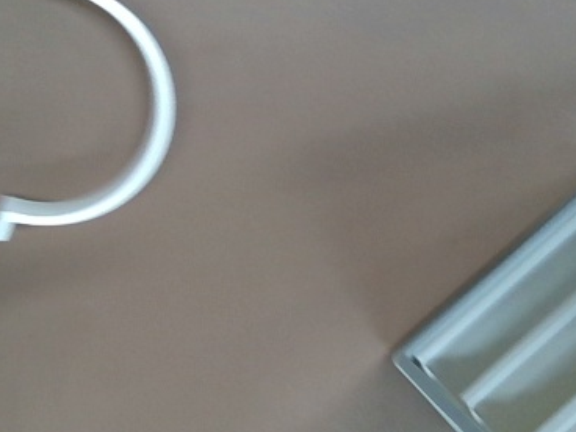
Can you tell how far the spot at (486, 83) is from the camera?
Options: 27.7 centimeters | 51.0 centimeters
51.0 centimeters
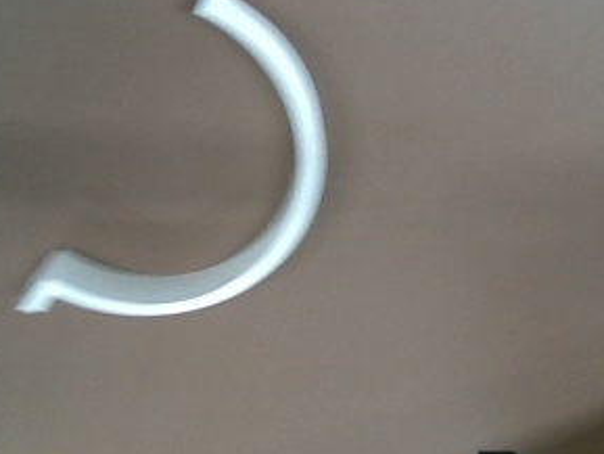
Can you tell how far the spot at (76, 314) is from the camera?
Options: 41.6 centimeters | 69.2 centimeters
41.6 centimeters
